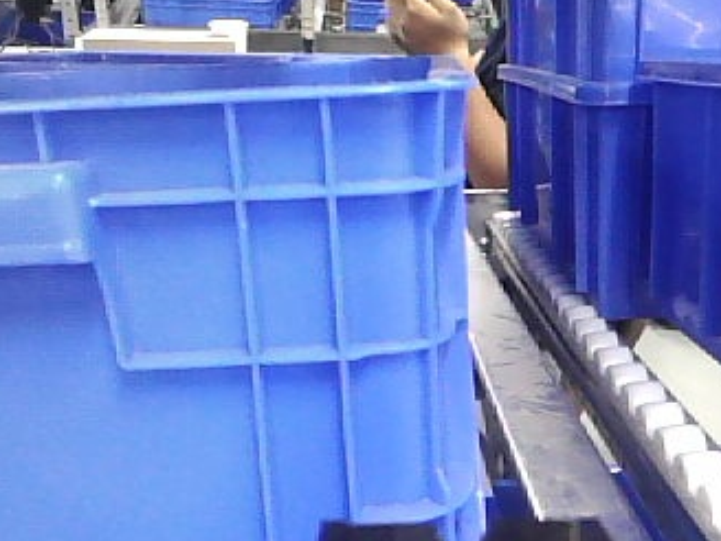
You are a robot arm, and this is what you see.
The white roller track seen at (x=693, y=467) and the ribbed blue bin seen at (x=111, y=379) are 28.6 cm apart.
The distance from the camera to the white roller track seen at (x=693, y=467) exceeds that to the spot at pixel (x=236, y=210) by 18.4 cm.
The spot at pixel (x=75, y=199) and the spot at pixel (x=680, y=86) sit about 45.4 cm from each other.
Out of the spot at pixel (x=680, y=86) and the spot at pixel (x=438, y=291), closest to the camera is the spot at pixel (x=438, y=291).
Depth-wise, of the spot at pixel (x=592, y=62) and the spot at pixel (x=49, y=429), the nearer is the spot at pixel (x=49, y=429).
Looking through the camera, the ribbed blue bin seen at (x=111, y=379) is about 32.2 cm away.
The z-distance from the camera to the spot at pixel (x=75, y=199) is 29.5 cm.
